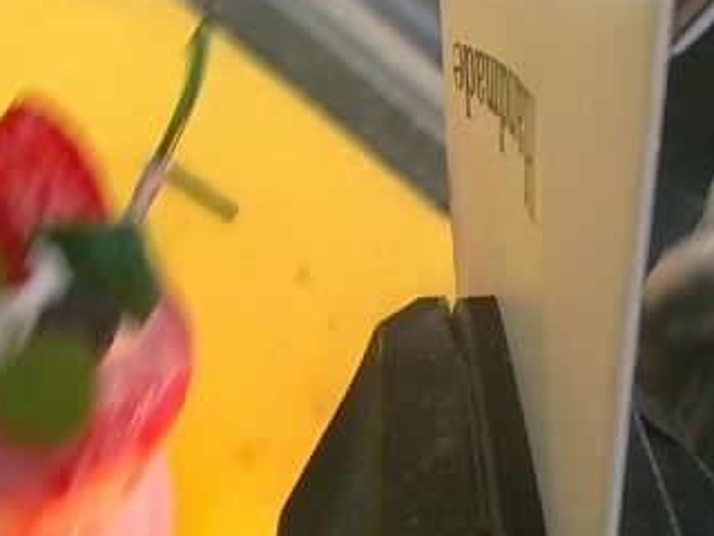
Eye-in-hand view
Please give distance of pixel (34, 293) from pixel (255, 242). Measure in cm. The Euclidean distance from pixel (34, 293) to pixel (255, 242) measures 18.9 cm.
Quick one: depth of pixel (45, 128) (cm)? Along the camera's viewing axis, pixel (45, 128) is 17.9 cm out.
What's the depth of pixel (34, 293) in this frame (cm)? The camera's distance to pixel (34, 293) comes out to 15.7 cm.
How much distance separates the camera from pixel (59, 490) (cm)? Along the camera's viewing axis, pixel (59, 490) is 15.5 cm out.
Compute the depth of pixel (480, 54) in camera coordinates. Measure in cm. The estimated depth of pixel (480, 54) from the camera is 8.5 cm.
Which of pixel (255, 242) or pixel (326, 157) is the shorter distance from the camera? Measured from the camera, the closer of pixel (255, 242) and pixel (326, 157) is pixel (255, 242).
